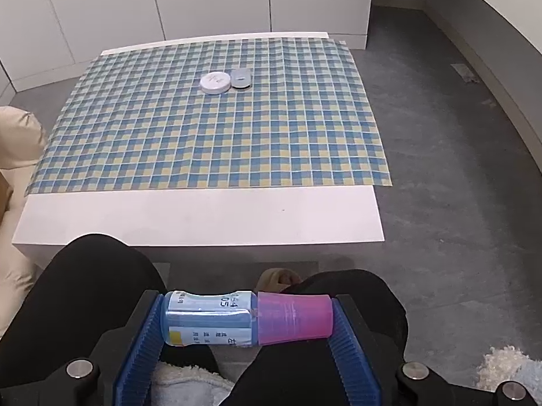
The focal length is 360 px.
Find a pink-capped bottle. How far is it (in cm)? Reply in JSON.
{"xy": [242, 318], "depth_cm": 10.9}
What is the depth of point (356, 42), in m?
1.452
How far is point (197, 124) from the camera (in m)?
0.577
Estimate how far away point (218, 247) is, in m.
0.450
